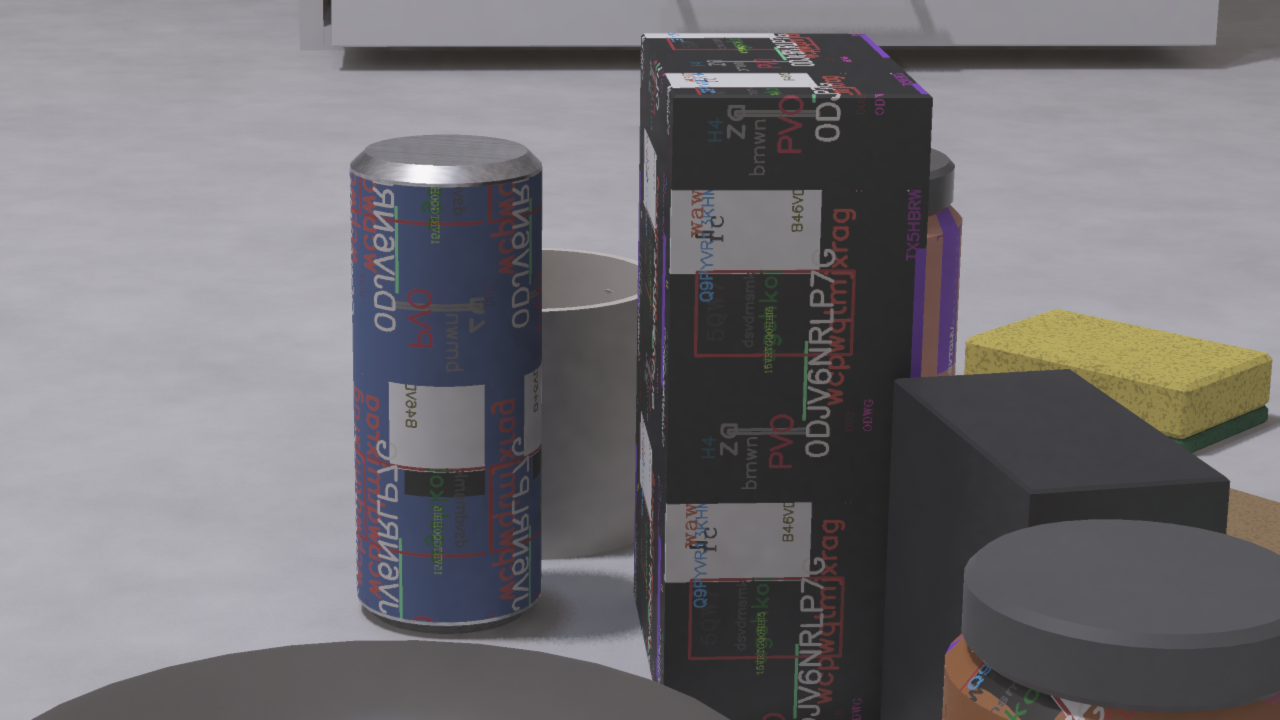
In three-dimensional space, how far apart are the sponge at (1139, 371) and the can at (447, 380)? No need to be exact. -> 30 centimetres
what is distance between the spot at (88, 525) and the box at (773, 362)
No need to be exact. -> 27 centimetres
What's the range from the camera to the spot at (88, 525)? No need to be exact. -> 82 centimetres
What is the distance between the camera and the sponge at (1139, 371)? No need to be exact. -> 92 centimetres
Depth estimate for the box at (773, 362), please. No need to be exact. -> 65 centimetres
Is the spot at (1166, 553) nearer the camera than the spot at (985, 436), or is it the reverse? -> the spot at (1166, 553)
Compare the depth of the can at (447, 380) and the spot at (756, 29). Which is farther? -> the spot at (756, 29)
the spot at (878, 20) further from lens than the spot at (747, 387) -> yes
